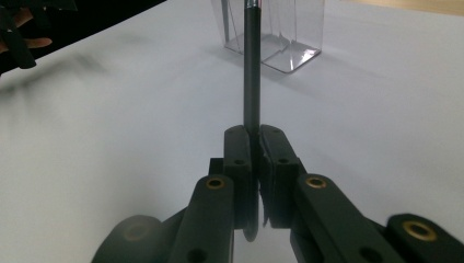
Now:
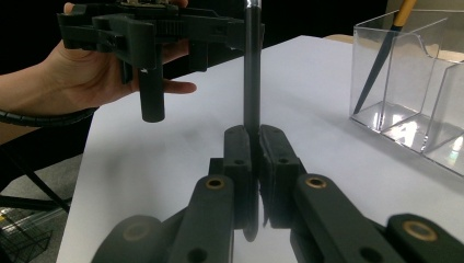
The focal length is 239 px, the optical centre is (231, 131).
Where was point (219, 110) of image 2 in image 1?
[123, 59]
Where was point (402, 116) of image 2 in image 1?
hidden
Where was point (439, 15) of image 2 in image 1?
out of view
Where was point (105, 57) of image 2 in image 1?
out of view
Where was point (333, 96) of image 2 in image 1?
[216, 32]
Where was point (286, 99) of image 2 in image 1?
[180, 40]
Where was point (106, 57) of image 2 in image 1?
out of view
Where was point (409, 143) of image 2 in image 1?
hidden
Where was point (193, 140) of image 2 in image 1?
[99, 87]
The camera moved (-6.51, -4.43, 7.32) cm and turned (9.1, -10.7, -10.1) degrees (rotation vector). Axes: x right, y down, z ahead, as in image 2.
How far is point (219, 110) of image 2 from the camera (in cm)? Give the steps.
Match in image 1: (123, 59)
Lens distortion: small
Corrected for the turn = (123, 59) rotated by (-9.1, 10.7, 10.1) degrees = (185, 89)
Shift in x = 185 − 219 = -34 px
Pixels from centre = 185 − 231 = -46 px
Depth = (focal length × move right − pixels from centre × move ahead) / shift = (239 × (-6.51) − (-46) × 7.32) / (-34) = (-1555.89 − (-336.72)) / (-34) = -1219.17 / (-34) = 35.9 cm
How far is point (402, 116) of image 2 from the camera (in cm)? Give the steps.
Match in image 1: hidden, so can't triangulate
Depth by eye ≈ 20.3 cm
